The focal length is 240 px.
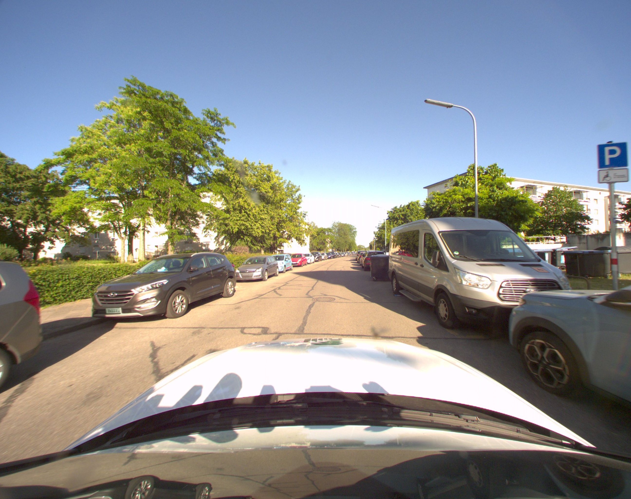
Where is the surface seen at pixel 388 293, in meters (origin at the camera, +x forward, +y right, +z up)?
(8.64, 2.51, -1.65)

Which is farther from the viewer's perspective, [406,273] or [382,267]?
[382,267]

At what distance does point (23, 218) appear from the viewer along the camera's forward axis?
1143 inches

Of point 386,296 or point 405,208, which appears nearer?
point 386,296

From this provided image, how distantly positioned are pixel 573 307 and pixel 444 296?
2430 mm

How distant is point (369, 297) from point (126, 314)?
21.4ft

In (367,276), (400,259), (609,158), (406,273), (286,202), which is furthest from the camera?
(286,202)

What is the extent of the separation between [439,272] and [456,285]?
62 cm

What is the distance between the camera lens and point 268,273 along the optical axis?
14077 mm

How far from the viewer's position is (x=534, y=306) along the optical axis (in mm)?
2718

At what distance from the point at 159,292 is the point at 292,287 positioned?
5615mm

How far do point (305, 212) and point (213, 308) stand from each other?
4093 centimetres

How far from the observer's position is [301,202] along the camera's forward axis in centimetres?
4770

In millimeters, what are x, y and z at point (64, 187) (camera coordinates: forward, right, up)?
(21857, -23630, 5573)

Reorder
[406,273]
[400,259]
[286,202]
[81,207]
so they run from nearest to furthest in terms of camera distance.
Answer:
[406,273] < [400,259] < [81,207] < [286,202]

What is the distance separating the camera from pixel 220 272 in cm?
799

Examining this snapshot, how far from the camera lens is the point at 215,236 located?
42192 millimetres

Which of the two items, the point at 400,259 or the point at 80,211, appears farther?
the point at 80,211

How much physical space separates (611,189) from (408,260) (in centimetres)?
9427

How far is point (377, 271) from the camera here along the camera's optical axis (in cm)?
1210

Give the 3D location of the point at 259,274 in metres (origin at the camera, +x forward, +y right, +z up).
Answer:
(12.96, -3.31, -1.42)

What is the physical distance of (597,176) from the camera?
401 cm

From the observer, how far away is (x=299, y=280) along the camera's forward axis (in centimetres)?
1335
